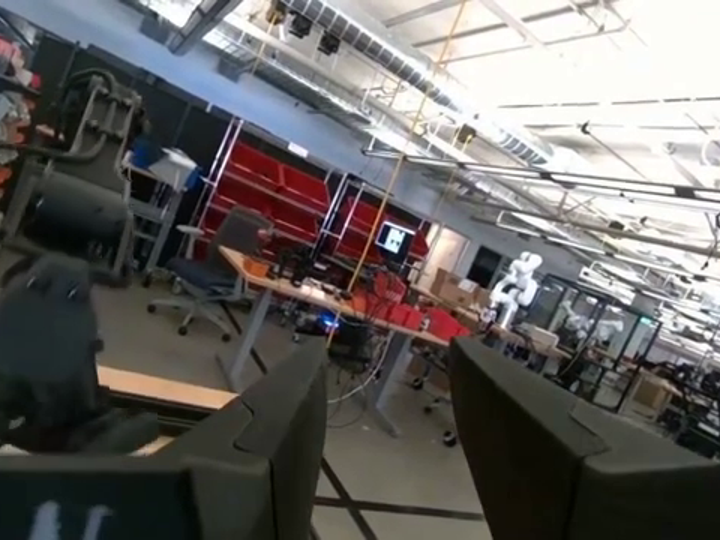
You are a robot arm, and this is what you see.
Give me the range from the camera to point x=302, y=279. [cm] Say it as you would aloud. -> Three hundred eight centimetres
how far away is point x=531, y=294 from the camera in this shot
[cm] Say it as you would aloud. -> Three hundred seventy-one centimetres
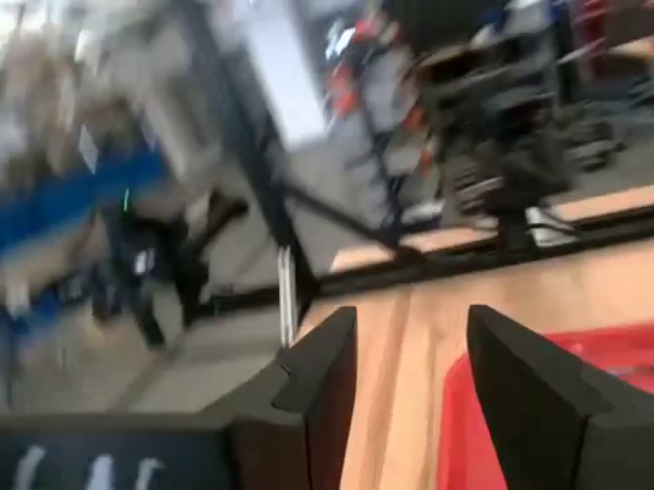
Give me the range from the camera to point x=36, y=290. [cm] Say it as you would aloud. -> Three hundred nine centimetres
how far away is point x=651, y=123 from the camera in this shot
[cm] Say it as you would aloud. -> Three hundred thirty-five centimetres
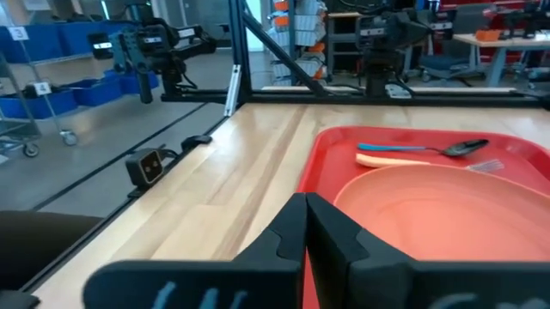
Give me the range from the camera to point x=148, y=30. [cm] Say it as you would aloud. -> Sixty-seven centimetres
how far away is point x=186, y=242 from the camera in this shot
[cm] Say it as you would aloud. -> Thirty-three centimetres
